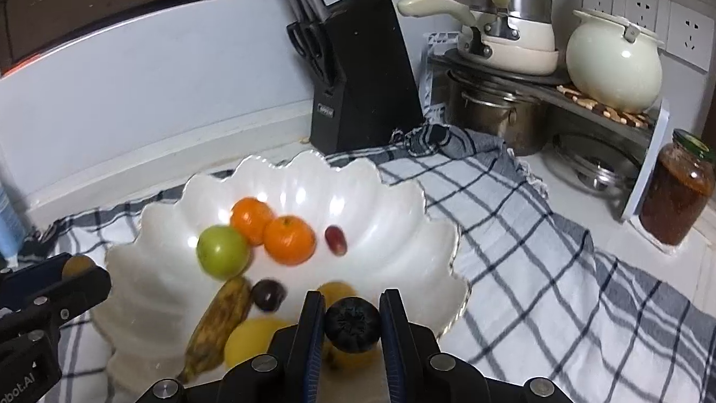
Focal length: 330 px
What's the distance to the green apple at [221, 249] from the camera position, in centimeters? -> roughly 26.4 cm
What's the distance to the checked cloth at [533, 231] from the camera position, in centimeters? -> roughly 32.5 cm
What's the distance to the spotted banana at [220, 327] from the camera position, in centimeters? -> roughly 21.6 cm
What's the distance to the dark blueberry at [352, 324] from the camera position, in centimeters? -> roughly 11.1 cm
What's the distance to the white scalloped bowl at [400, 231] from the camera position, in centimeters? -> roughly 29.3 cm
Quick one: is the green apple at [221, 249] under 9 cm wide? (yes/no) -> yes
